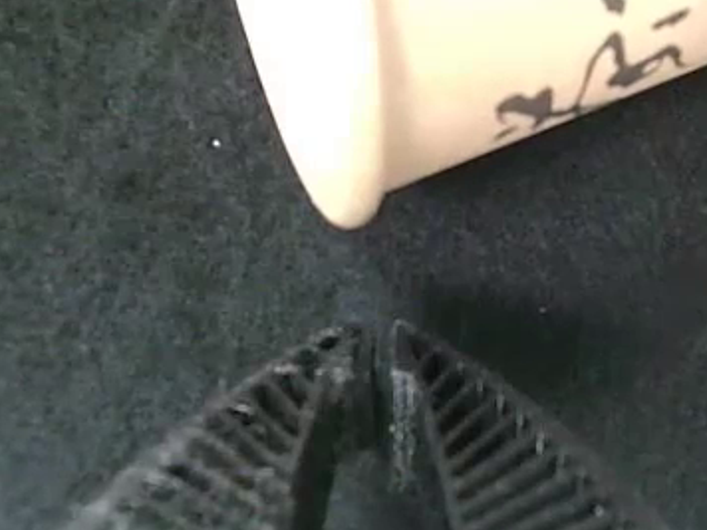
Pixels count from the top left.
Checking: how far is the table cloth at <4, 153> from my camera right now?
16.8 cm
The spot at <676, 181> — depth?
15.6 cm
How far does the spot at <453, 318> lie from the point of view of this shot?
15.8 cm
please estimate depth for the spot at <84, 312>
16.7 cm
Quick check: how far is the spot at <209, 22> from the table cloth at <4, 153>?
4.3 cm
